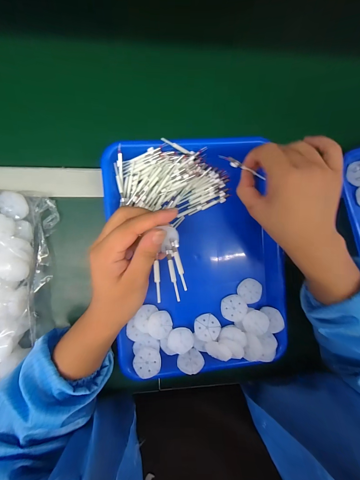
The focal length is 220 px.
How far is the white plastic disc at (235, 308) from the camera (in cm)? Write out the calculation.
Edges: (234, 294), (234, 322)
True size ~ 4.3 cm
Size in pixels = 322 - 294 = 28 px
Distance from the camera = focal length * true size / size in pixels = 220 * 4.3 / 28 = 33.8 cm
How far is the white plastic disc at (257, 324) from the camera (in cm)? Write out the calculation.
Edges: (243, 318), (268, 327)
True size ~ 4.1 cm
Size in pixels = sqrt((268 - 243)**2 + (327 - 318)**2) = 27 px
Distance from the camera = focal length * true size / size in pixels = 220 * 4.1 / 27 = 33.4 cm
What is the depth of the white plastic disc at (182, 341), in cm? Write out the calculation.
Edges: (180, 327), (180, 354)
True size ~ 4.0 cm
Size in pixels = 354 - 327 = 27 px
Distance from the camera = focal length * true size / size in pixels = 220 * 4.0 / 27 = 32.6 cm
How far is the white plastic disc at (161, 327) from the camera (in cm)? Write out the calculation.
Edges: (160, 310), (160, 340)
True size ~ 4.3 cm
Size in pixels = 340 - 310 = 30 px
Distance from the camera = focal length * true size / size in pixels = 220 * 4.3 / 30 = 31.5 cm
